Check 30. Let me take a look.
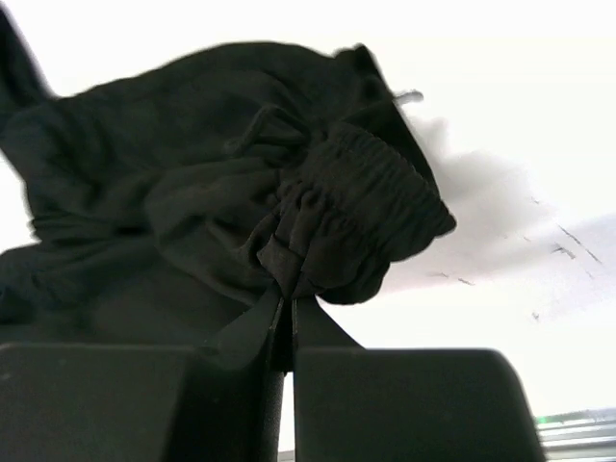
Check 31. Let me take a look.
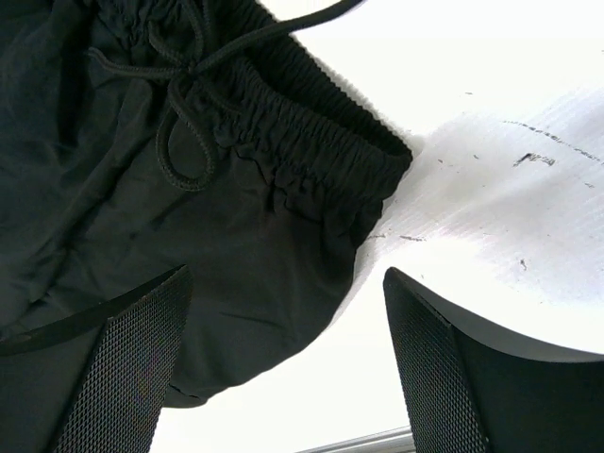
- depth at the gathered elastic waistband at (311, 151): 6.5 in
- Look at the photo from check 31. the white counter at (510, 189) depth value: 6.5 in
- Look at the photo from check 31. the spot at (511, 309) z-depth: 7.9 in
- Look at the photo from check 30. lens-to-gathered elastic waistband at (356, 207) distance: 5.4 in
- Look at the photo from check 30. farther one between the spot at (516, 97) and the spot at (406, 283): The spot at (406, 283)
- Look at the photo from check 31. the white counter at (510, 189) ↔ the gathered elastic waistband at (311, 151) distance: 3.6 in
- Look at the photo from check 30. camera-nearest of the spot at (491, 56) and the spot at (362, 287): The spot at (362, 287)
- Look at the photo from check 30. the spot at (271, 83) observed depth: 10.4 in
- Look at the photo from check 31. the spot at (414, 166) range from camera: 7.0 in
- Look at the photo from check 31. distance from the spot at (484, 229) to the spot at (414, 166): 1.8 in
